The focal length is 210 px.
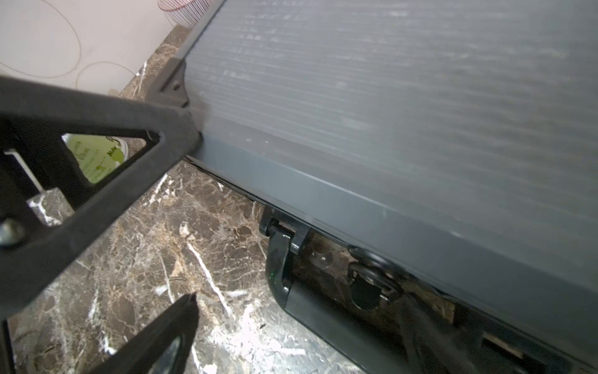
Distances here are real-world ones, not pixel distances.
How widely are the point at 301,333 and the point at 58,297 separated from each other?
11.94 inches

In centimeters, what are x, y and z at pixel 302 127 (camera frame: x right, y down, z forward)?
(0.2, -2.3, 8.7)

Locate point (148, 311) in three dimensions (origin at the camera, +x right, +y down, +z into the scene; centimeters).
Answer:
(-14.5, 11.4, 20.4)

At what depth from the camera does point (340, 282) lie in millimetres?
159

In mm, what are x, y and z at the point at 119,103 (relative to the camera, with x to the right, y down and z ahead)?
(-67, -29, 78)

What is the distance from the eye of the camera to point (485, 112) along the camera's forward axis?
6.9cm

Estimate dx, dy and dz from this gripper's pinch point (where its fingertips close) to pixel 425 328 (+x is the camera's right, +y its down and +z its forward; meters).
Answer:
(0.045, -0.003, -0.020)

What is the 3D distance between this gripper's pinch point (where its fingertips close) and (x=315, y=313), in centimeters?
5.2

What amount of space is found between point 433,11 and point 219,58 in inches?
4.22

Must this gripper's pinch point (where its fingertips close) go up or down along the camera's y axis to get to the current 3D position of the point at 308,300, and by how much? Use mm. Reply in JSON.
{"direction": "down", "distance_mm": 21}

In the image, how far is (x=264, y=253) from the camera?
18.6 cm

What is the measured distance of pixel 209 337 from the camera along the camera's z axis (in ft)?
0.581

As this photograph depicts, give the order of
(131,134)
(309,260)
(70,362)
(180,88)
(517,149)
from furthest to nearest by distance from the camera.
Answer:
(70,362), (309,260), (180,88), (131,134), (517,149)

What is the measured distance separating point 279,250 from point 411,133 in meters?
0.106

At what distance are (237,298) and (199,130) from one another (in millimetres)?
138

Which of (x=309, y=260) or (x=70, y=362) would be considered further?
(x=70, y=362)

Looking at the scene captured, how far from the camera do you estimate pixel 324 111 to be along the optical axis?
0.286 feet

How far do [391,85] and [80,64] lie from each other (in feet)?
1.683

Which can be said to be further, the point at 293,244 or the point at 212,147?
the point at 293,244

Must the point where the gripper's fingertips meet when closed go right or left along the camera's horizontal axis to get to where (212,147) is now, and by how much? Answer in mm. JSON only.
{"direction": "left", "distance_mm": 42}

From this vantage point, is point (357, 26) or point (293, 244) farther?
point (293, 244)

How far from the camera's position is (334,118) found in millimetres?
85

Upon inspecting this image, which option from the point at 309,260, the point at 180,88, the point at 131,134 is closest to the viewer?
the point at 131,134

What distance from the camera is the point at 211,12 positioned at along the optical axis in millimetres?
140

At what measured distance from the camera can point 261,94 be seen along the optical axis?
10.1 cm

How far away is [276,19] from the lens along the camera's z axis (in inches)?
4.60

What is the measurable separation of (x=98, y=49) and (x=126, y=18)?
7.2 centimetres
